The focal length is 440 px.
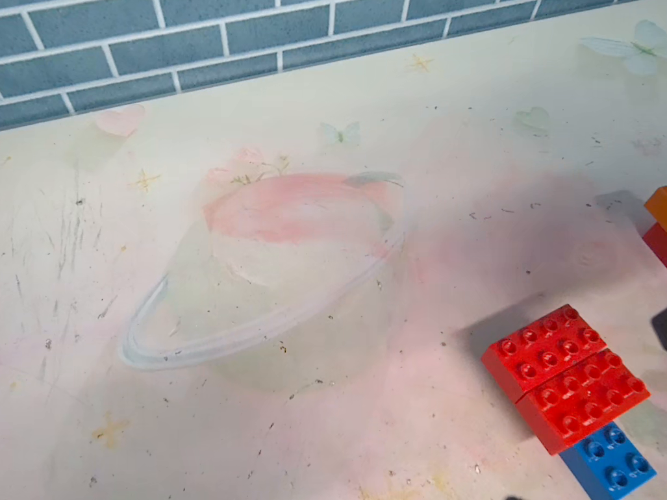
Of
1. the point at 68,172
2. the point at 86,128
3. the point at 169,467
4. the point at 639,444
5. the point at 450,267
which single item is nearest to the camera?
the point at 169,467

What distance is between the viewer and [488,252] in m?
0.36

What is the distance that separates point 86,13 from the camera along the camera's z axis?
15.90 inches

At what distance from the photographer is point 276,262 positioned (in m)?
0.35

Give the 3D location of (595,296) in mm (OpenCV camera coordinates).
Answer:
(192, 33, 345)

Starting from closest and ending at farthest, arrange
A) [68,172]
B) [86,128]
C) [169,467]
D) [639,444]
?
1. [169,467]
2. [639,444]
3. [68,172]
4. [86,128]

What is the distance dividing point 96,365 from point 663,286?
1.379ft

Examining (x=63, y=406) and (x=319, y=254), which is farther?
(x=319, y=254)

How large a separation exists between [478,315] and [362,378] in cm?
9.9

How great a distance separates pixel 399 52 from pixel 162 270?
35.2 cm

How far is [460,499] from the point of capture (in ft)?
0.86

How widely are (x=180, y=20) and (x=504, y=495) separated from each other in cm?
47.2

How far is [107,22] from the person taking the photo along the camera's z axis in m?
0.42

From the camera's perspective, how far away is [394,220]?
0.38m

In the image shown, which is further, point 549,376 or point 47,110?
point 47,110

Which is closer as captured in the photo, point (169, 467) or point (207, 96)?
point (169, 467)

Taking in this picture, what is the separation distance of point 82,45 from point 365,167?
0.31m

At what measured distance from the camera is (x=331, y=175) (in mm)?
401

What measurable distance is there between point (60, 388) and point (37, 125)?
11.05 inches

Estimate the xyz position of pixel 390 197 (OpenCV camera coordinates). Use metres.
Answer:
(0.046, -0.041, 0.389)

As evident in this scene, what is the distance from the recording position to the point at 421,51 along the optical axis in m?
0.51

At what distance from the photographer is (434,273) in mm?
348

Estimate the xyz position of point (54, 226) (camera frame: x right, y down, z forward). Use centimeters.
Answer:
(-24.4, -1.9, 35.8)
